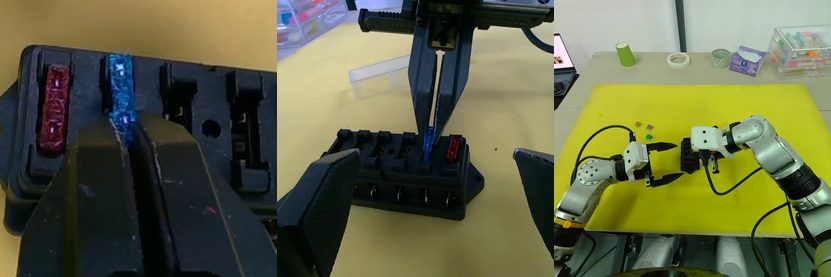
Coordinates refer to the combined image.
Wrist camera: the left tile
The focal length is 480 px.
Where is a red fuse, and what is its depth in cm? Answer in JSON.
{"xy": [54, 108], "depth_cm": 10.9}
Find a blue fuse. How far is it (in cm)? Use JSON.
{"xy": [117, 81], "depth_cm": 11.1}
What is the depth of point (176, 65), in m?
0.115
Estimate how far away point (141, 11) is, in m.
0.149
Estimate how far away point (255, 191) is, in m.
0.107
